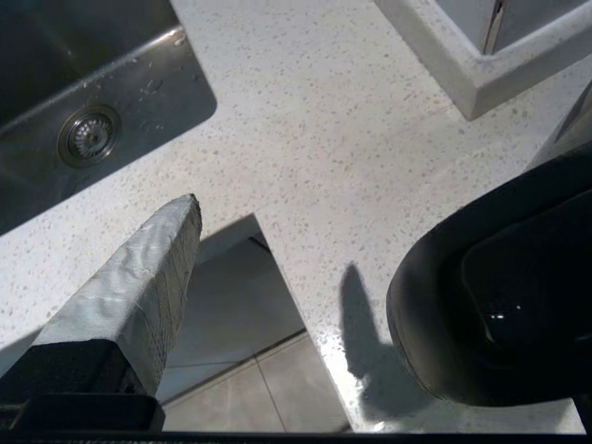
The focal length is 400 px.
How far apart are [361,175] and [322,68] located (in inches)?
4.22

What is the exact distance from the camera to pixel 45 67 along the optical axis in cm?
67.2

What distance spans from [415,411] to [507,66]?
9.17 inches

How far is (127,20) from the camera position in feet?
2.16

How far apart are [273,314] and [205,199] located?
46.6cm

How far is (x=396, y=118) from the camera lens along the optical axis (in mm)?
310

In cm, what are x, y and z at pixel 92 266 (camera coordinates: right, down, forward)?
(-16.7, 3.7, 33.7)

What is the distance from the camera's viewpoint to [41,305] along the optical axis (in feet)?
1.11

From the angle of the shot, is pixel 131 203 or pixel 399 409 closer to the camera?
pixel 399 409

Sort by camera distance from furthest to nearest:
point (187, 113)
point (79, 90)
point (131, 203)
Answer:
point (79, 90) > point (187, 113) > point (131, 203)

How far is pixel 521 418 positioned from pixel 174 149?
1.067ft

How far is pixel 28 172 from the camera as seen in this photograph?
69.2 centimetres

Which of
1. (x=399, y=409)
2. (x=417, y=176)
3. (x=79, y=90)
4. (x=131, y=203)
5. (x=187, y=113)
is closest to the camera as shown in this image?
(x=399, y=409)

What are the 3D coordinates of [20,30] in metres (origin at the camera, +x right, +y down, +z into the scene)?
(-0.406, -0.283, 0.614)

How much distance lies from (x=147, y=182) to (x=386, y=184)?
20.1cm

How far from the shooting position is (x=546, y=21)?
9.89 inches

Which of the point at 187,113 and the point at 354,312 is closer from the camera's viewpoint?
the point at 354,312

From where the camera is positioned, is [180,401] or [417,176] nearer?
[417,176]

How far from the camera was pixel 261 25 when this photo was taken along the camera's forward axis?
37.4 cm

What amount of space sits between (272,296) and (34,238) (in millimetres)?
354

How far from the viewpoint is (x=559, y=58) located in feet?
0.90

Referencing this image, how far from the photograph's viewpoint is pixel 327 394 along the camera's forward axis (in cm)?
104.6

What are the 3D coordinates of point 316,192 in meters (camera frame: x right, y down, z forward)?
(0.016, -0.022, 0.309)
